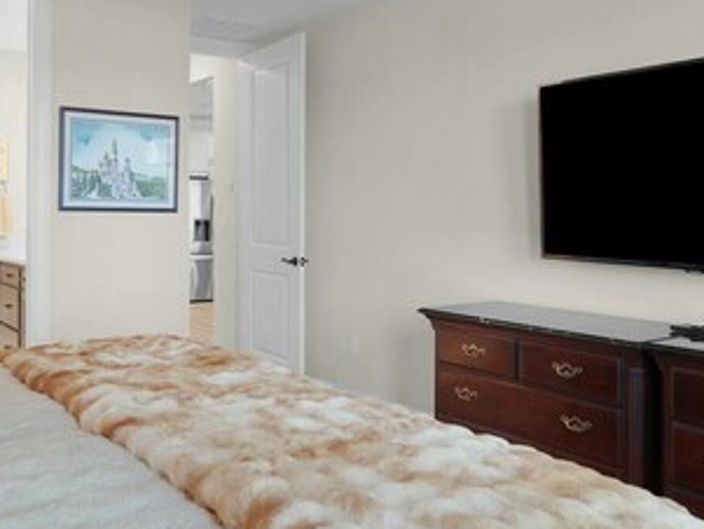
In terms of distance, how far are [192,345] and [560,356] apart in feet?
4.66

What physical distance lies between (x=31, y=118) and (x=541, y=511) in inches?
135

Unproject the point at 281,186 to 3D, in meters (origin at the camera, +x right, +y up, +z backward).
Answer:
(-0.49, 0.54, -5.05)

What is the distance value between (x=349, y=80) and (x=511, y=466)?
3.66 meters

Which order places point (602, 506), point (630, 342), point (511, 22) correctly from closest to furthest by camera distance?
point (602, 506)
point (630, 342)
point (511, 22)

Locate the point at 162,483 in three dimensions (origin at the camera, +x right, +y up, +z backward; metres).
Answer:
(-0.36, -0.41, -1.40)

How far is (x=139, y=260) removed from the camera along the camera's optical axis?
427 centimetres

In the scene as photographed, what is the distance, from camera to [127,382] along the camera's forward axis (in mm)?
1980

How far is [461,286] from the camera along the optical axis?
4.07 metres

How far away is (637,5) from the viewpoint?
10.8 ft

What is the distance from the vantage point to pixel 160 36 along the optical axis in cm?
423

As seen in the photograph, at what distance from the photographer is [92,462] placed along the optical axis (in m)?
1.47

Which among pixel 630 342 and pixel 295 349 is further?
pixel 295 349

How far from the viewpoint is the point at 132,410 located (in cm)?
171

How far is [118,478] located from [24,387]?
88 cm

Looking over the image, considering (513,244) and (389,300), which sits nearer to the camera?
(513,244)

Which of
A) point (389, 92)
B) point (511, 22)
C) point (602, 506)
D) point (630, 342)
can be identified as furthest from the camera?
point (389, 92)

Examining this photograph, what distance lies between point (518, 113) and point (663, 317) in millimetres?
1152

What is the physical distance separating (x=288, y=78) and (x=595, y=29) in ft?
6.96

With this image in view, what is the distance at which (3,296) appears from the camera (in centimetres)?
486

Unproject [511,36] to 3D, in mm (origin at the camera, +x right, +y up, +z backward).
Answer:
(769, 1136, -3767)

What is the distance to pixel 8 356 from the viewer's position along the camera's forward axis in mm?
2349

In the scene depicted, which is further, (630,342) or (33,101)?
(33,101)
